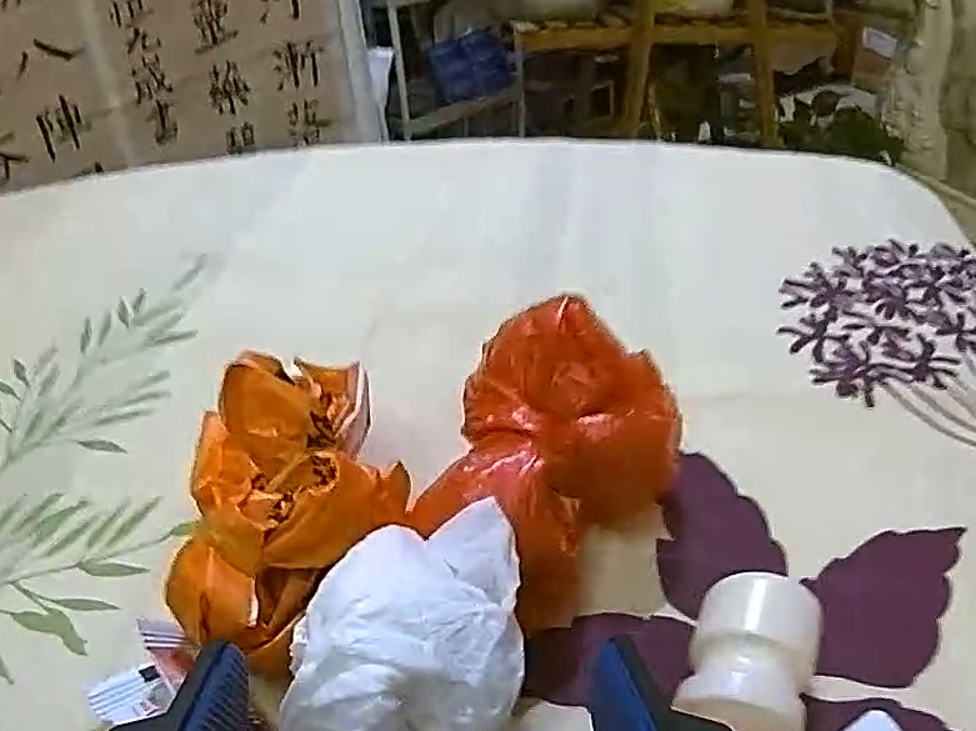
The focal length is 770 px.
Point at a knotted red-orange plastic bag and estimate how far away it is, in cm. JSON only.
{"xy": [567, 420], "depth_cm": 16.5}
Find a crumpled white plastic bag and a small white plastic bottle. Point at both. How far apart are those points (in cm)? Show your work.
Crumpled white plastic bag: at (411, 654), depth ≈ 12.0 cm
Small white plastic bottle: at (749, 654), depth ≈ 13.0 cm
Difference in the image plane ≈ 6.2 cm
Depth difference = 13.0 − 12.0 = 1.0 cm
Total distance = √(difference in the image plane² + depth difference²) = √(6.2² + 1.0²) = 6.3 cm
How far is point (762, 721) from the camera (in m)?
0.122
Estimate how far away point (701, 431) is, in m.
0.201
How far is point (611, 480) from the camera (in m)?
0.166
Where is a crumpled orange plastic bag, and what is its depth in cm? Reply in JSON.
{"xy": [269, 505], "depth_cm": 15.2}
